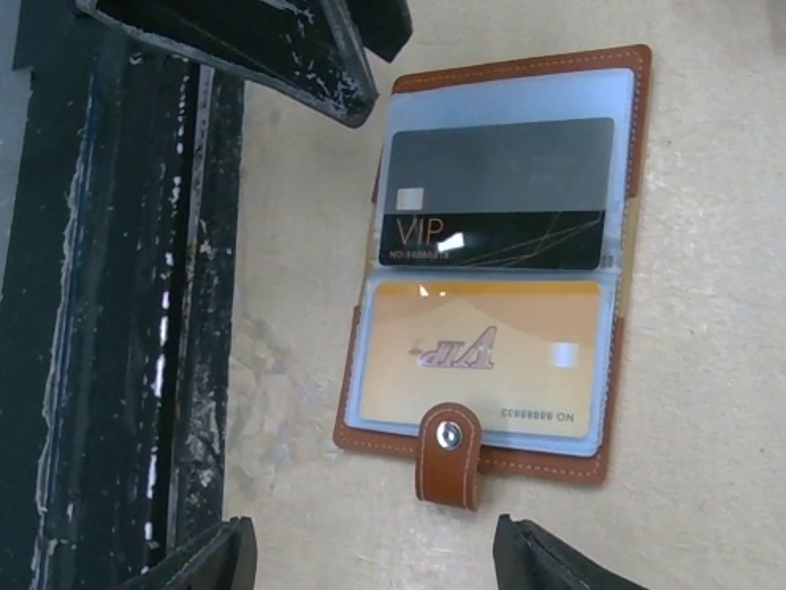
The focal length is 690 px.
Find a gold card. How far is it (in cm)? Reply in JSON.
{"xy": [482, 344], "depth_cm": 24.8}
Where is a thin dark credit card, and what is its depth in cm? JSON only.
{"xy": [496, 186], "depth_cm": 25.2}
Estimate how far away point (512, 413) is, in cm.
23.9
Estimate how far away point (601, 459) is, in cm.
22.8
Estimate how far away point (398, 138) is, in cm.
27.3
